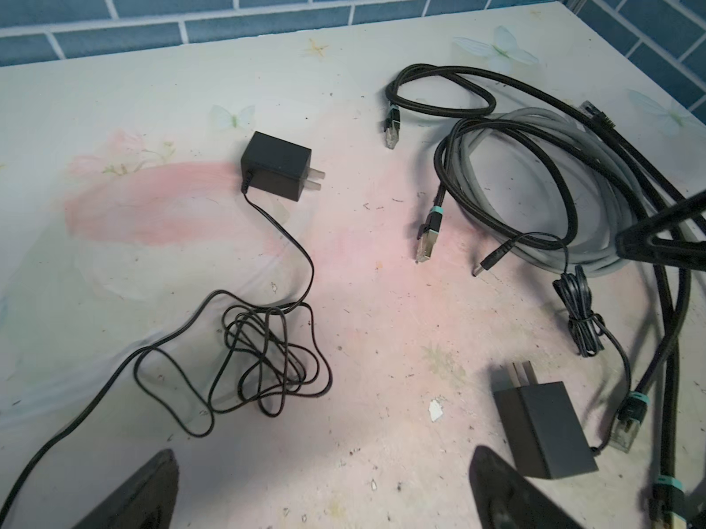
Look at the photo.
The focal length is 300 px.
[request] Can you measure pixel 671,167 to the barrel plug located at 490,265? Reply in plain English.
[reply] Taking depth into account, pixel 671,167 and the barrel plug located at 490,265 are 30.7 centimetres apart.
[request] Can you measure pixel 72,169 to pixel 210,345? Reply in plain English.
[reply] Taking depth into account, pixel 72,169 and pixel 210,345 are 18.2 centimetres apart.
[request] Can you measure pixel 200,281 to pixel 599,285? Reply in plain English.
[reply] Taking depth into account, pixel 200,281 and pixel 599,285 are 33.5 centimetres apart.
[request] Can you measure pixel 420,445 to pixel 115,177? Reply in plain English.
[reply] Taking depth into account, pixel 420,445 and pixel 115,177 are 29.5 centimetres apart.
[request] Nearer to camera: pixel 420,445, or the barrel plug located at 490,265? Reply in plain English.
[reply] From the camera's viewpoint, the closer of pixel 420,445 and the barrel plug located at 490,265 is pixel 420,445.
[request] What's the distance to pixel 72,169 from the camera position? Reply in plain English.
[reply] The camera sees pixel 72,169 at a depth of 22.1 centimetres.
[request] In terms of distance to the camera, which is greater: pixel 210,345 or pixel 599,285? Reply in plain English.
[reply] Of pixel 210,345 and pixel 599,285, the one sitting further away is pixel 599,285.
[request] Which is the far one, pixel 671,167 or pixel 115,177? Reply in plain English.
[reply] In terms of distance to the camera, between pixel 671,167 and pixel 115,177 the larger belongs to pixel 671,167.
